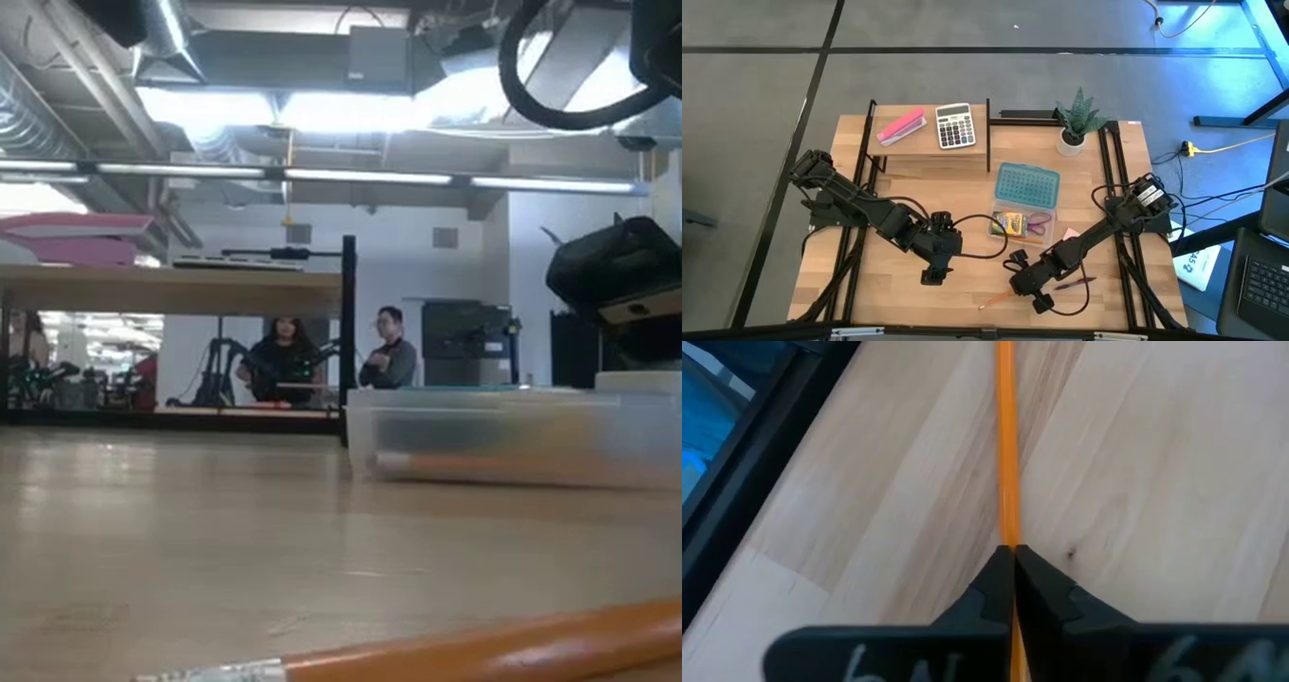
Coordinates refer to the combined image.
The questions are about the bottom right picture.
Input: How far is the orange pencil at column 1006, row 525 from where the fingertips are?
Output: 15 mm
